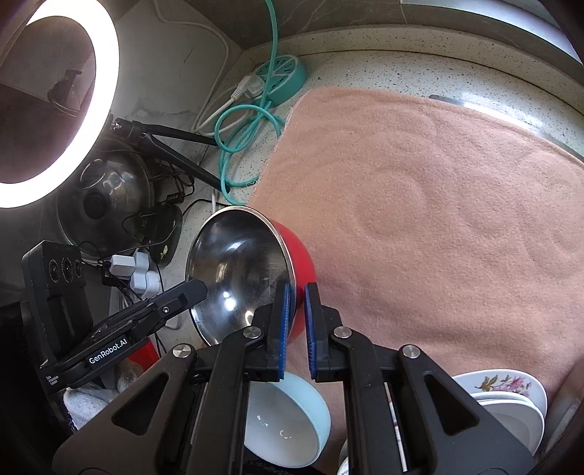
**Question:** For this image, determine the depth of the towel at <438, 205>.
**Answer:** Approx. 15.7cm.

**Question:** For this image, determine the depth of point <119, 264>.
**Answer:** Approx. 33.7cm.

**Question:** For this image, determine the depth of point <393, 60>.
**Answer:** Approx. 23.8cm.

**Question:** For this image, determine the depth of point <400, 264>.
**Answer:** Approx. 16.5cm.

**Question:** For this image, determine the depth of point <390, 178>.
**Answer:** Approx. 18.4cm.

**Question:** For this image, determine the depth of point <255, 109>.
**Answer:** Approx. 27.3cm.

**Question:** Out of point <128, 348> and point <261, 60>, which is closer in?
**Answer:** Point <128, 348>.

**Question:** Judging from the image, how far is point <119, 264> from the towel at <438, 205>?
**Answer:** Approx. 49.8cm.

